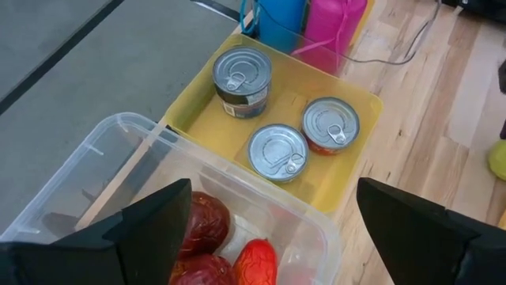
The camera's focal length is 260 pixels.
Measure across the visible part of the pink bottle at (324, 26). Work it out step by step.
Real size: about 6.8 cm
Edges: (308, 19), (351, 38)
Size in the image = sqrt((351 - 308)^2 + (38 - 19)^2) = 47 px
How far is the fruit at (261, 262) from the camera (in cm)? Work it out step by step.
Real size: about 4.7 cm
Edges: (236, 262), (277, 262)
Size in the image = 277 - 236 = 41 px
Depth = focal length * real size / size in the image = 260 * 4.7 / 41 = 29.8 cm
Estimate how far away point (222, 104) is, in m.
0.402
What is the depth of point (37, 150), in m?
1.352
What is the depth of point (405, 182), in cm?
37.7
